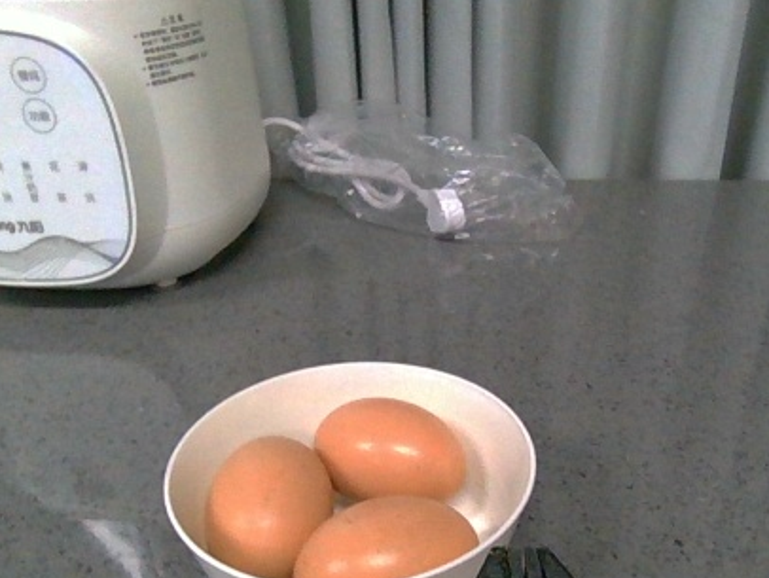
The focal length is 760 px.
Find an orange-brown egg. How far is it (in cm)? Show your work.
Position in the image: (383, 446)
Endpoints: (315, 446), (462, 450)
Span in pixels = sqrt((462 - 315)**2 + (450 - 446)**2) = 147 px
True span ~ 5.2 cm
Depth = focal length * true span / span in pixels = 760 * 5.2 / 147 = 26.9 cm
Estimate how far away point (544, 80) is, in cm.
65.9
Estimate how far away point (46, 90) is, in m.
0.37
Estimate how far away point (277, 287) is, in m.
0.47
